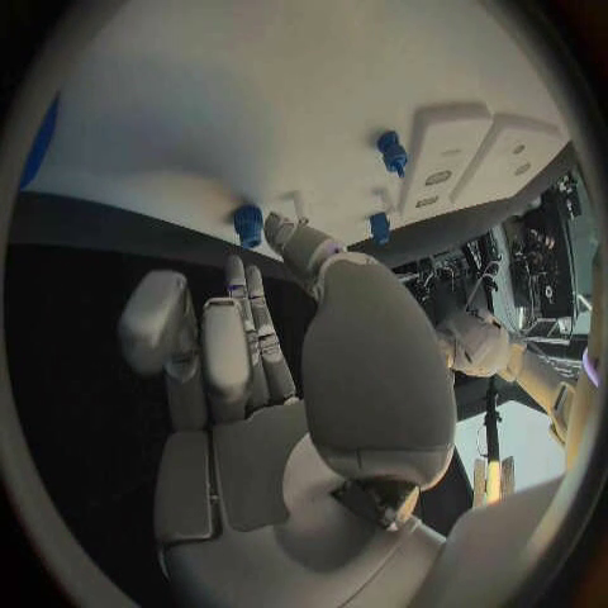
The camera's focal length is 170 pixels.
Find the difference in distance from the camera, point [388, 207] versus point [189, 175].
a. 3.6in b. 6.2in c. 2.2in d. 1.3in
c
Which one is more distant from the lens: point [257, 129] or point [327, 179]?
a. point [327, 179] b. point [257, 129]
a
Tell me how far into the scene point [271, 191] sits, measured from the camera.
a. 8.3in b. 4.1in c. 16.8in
b
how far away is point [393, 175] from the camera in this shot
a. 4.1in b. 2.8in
a
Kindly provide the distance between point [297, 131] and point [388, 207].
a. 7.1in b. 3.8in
b
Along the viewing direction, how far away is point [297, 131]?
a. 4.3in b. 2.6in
b
